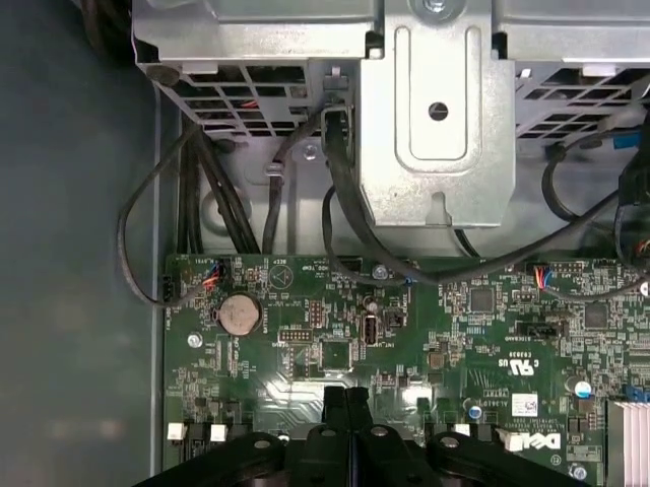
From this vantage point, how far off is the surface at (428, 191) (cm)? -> Roughly 12.4 cm from the viewpoint.
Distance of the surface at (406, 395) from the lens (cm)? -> Around 20.4 cm.
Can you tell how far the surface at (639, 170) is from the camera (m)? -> I'd estimate 0.151 m.
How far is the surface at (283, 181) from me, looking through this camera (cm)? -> The surface at (283, 181) sits about 22.1 cm away.
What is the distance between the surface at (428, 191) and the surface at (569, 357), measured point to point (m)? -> About 0.142 m apart.
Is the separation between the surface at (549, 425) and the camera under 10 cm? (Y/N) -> N
